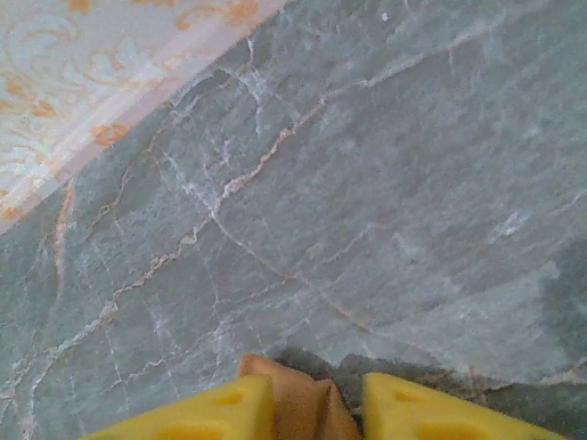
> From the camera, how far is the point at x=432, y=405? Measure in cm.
About 7.4 centimetres.
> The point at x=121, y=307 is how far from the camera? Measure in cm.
About 14.8 centimetres.
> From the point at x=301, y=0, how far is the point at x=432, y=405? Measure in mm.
About 106 millimetres.
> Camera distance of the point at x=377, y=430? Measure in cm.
About 7.7 centimetres.
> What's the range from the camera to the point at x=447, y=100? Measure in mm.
About 94 millimetres.
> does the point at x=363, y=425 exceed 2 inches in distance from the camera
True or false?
True.
